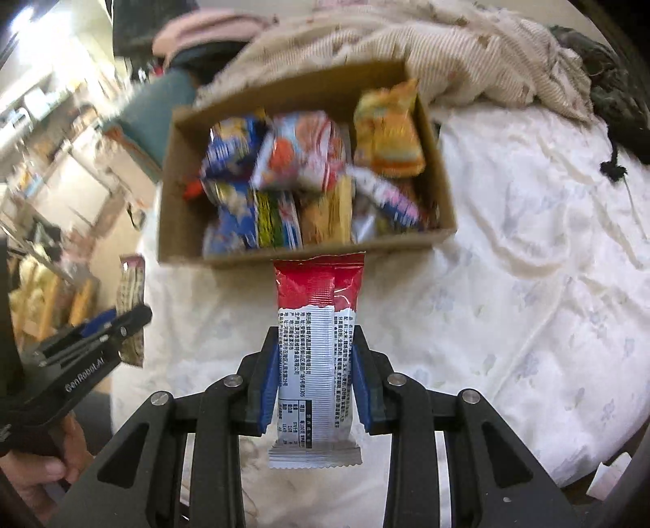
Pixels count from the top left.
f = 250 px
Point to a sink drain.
No sink drain visible
Find the red-and-white snack bar. Give the pixel, then the depth in cm.
(317, 358), 10.1 cm
